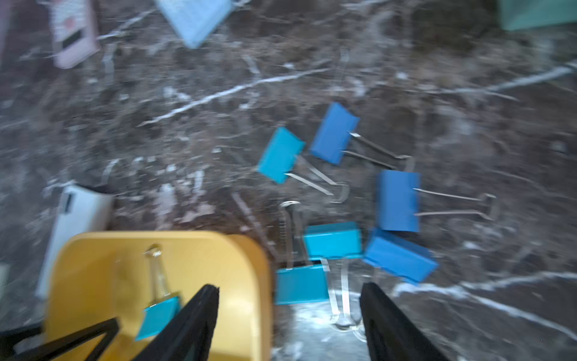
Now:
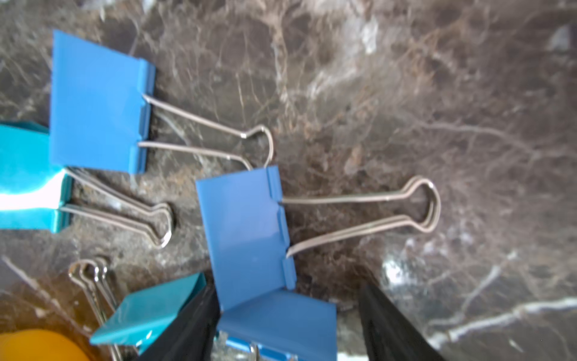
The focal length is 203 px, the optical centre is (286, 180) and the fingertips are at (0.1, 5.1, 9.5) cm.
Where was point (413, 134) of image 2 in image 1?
[484, 173]
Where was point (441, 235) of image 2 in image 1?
[496, 225]
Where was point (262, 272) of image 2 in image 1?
[403, 219]
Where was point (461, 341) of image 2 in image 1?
[505, 288]
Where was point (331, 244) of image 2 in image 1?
[436, 217]
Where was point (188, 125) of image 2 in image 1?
[367, 148]
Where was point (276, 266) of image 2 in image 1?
[409, 219]
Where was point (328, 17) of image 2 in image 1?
[446, 117]
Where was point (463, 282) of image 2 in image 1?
[507, 253]
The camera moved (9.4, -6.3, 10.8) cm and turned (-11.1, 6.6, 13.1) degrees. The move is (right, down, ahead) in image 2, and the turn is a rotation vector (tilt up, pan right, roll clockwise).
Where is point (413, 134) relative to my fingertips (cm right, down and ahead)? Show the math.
In image 1: (484, 173)
Lens distortion: small, but non-square pixels can throw off triangulation
Depth ~ 8.6 cm
Right of the camera = (x - centre x) * depth / focal length = (413 - 286) * 8.6 / 203 = 5.4 cm
Down from the camera = (y - centre y) * depth / focal length = (134 - 180) * 8.6 / 203 = -1.9 cm
From the fingertips = (right, down, depth) - fingertips = (5.4, -1.9, 8.6) - (0.1, 5.1, 9.5) = (5.3, -7.0, -0.9) cm
Between the fingers? no
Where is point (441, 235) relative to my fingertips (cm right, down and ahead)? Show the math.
In image 1: (496, 225)
Lens distortion: small
With the camera's turn undone = (496, 225) rotated by (11.1, -6.6, -13.1) degrees = (452, 142)
Shift in y = 142 - 235 = -93 px
Pixels from centre = 142 - 180 = -38 px
Depth = (focal length * move down - pixels from centre * move ahead) / shift = (203 * (-6.3) - (-38) * 10.8) / (-93) = (-1278.9 - (-410.4)) / (-93) = -868.5 / (-93) = 9.3 cm
Right of the camera ~ 7.2 cm
Down from the camera ~ 2.3 cm
From the fingertips = (right, down, depth) - fingertips = (7.2, 2.3, 9.3) - (0.1, 5.1, 9.5) = (7.1, -2.8, -0.2) cm
Between the fingers? no
